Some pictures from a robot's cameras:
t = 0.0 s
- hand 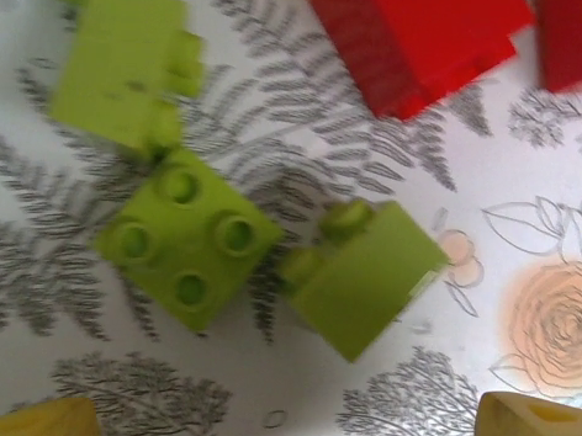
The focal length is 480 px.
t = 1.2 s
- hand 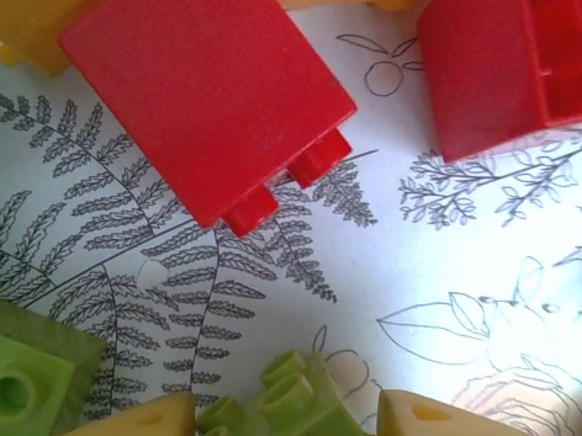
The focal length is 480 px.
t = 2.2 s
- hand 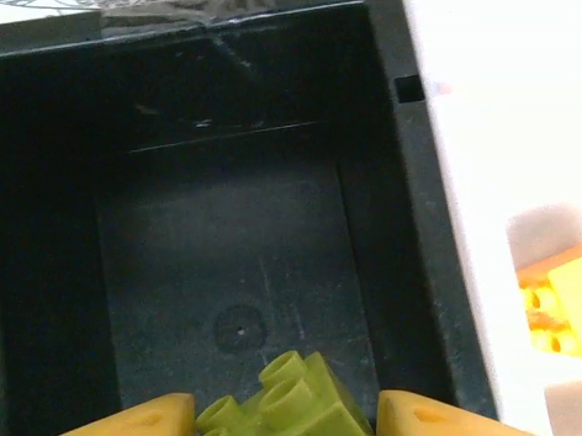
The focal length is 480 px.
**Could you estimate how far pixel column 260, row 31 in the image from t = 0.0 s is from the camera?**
13.3 cm

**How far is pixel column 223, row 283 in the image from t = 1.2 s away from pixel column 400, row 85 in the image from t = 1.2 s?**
6.0 cm

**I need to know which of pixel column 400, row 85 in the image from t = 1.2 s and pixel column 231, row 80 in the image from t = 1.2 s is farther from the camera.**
pixel column 400, row 85 in the image from t = 1.2 s

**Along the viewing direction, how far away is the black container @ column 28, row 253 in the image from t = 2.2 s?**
12.4 cm

